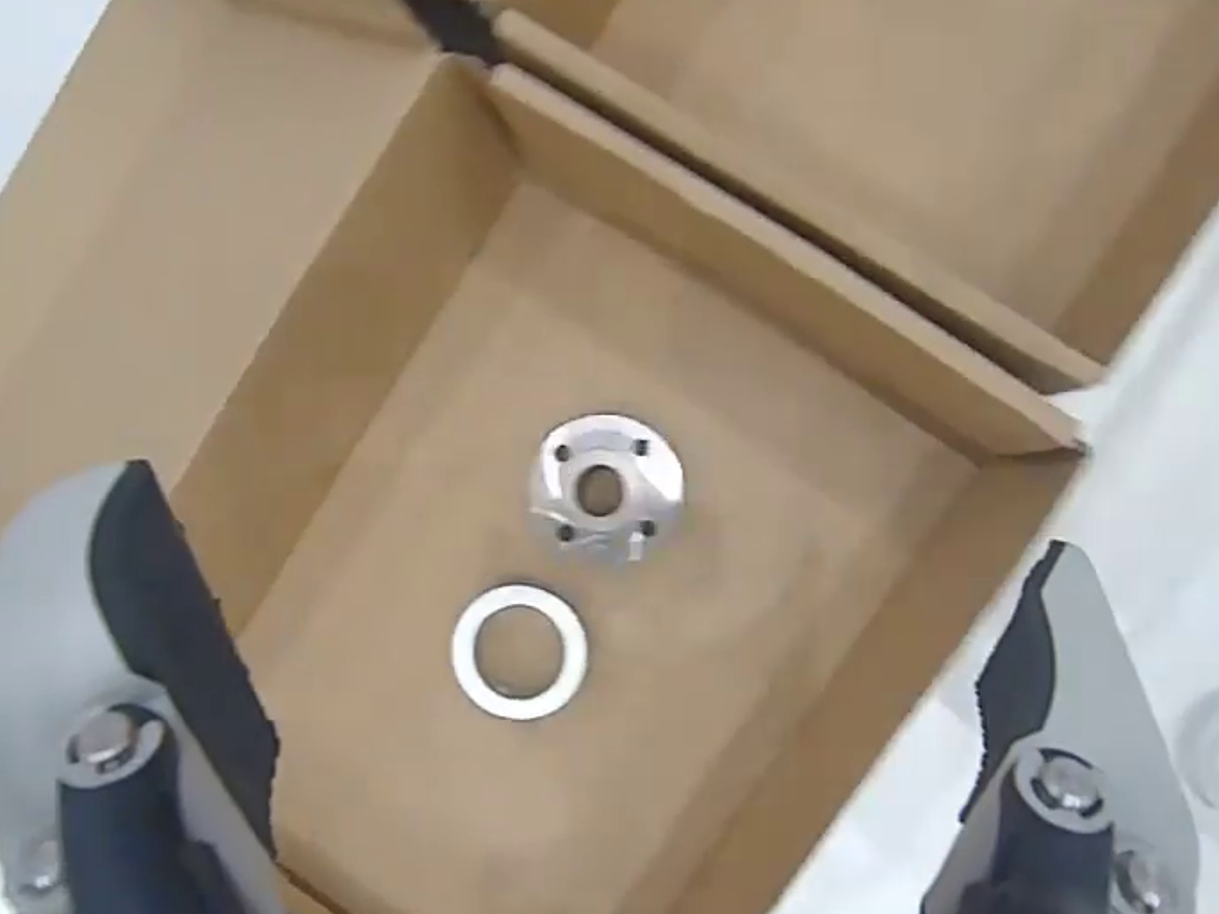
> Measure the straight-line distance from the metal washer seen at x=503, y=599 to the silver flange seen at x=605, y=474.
6.0 cm.
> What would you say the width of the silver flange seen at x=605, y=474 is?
5.6 cm.
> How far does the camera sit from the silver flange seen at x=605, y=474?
32.0 cm.
